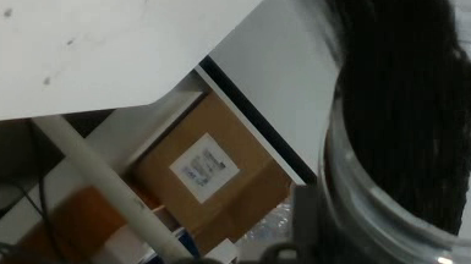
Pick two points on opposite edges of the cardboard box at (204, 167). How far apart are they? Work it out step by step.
Physical size ≈ 23.4 cm
Endpoints: (172, 131), (253, 224)
Apparent size = √((253 − 172)² + (224 − 131)²) = 123 px
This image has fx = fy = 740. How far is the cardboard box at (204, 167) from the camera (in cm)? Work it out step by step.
Depth = focal length × physical size / apparent size = 740 × 23.4 / 123 = 140.8 cm
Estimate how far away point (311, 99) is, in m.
1.217
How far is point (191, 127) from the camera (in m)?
1.387
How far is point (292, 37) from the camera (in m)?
1.208
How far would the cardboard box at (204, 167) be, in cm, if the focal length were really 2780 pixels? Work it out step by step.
Depth = focal length × physical size / apparent size = 2780 × 23.4 / 123 = 528.9 cm
